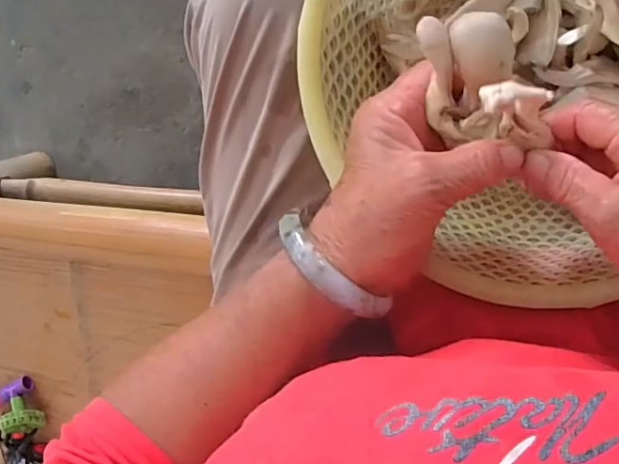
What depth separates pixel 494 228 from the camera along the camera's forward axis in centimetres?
37.8

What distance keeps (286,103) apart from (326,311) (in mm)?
130

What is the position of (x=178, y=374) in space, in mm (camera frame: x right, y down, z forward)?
(-69, 71, 285)

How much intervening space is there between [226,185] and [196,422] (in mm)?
157

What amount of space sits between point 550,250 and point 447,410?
0.627 ft

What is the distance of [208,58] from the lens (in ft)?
1.188

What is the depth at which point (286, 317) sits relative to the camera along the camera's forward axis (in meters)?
0.282

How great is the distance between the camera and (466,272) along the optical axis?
32.5 cm

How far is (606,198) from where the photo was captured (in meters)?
0.231

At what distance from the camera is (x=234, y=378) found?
284 mm

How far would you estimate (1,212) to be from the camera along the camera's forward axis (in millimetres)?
577

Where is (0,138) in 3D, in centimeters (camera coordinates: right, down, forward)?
(-55.6, -16.4, 91.6)

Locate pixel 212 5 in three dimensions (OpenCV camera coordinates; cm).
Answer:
(-6.8, -14.6, 35.7)

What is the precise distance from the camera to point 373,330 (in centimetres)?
32.6

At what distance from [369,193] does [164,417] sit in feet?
0.509

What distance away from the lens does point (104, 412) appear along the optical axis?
0.947ft
